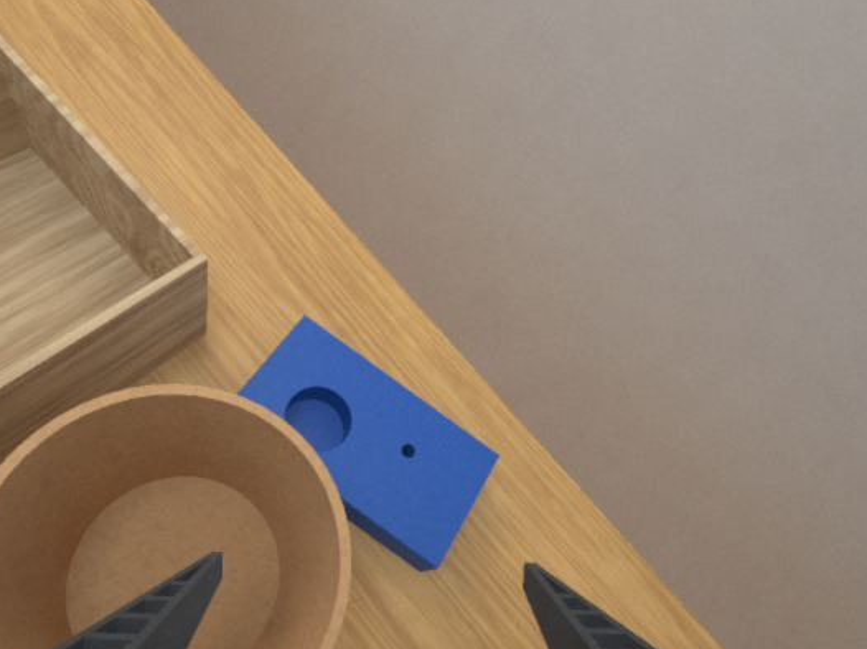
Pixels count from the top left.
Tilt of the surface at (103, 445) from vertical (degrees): 6°
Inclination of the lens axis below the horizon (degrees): 57°
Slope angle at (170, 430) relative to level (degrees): 84°
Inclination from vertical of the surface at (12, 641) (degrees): 6°
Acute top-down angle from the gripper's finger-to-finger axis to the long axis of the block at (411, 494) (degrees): 31°
